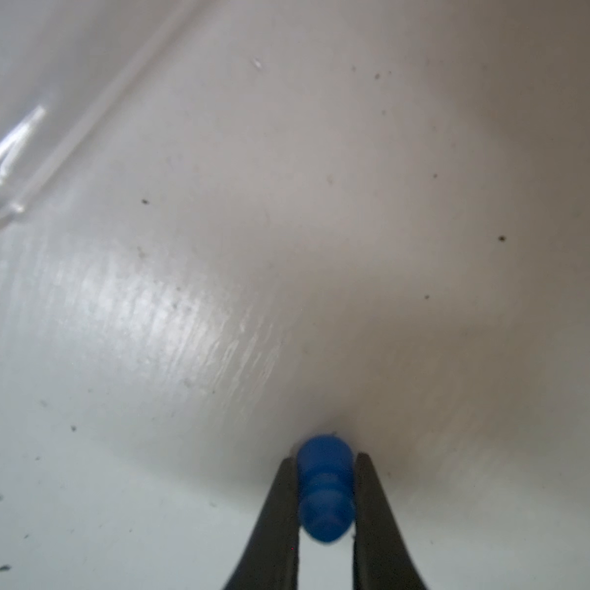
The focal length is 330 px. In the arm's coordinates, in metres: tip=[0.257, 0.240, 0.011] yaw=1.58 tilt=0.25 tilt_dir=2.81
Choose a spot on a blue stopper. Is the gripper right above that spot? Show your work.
Blue stopper: pixel (324, 456)
Where the gripper would land: (319, 477)
Offset right in the image ≈ 0.001 m
Offset up in the image ≈ 0.007 m
Image right, in the arm's axes = (cos(yaw), sin(yaw)) = (cos(1.58), sin(1.58)) = (-0.009, 1.000)
Image up, in the arm's axes = (-sin(yaw), cos(yaw)) = (-1.000, -0.009)
Move = offset right × image right + offset up × image up = 0.001 × (-0.009, 1.000) + 0.007 × (-1.000, -0.009) = (-0.007, 0.001) m
Target = tip + move = (0.257, 0.240) + (-0.007, 0.001) = (0.250, 0.241) m
Distance to move = √((-0.007)² + 0.001²) = 0.007 m
Lined up (within 0.02 m)? 0.007 < 0.02, so yes
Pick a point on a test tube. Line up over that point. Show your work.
Test tube: pixel (98, 42)
Where the gripper would land: (319, 477)
Offset right in the image ≈ -0.048 m
Offset up in the image ≈ 0.101 m
Image right, in the arm's axes = (cos(yaw), sin(yaw)) = (cos(1.58), sin(1.58)) = (-0.009, 1.000)
Image up, in the arm's axes = (-sin(yaw), cos(yaw)) = (-1.000, -0.009)
Move = offset right × image right + offset up × image up = -0.048 × (-0.009, 1.000) + 0.101 × (-1.000, -0.009) = (-0.101, -0.049) m
Target = tip + move = (0.257, 0.240) + (-0.101, -0.049) = (0.156, 0.191) m
Distance to move = √((-0.101)² + (-0.049)²) = 0.112 m
Lined up before the move (within 0.02 m)? 0.112 ≥ 0.02, so no
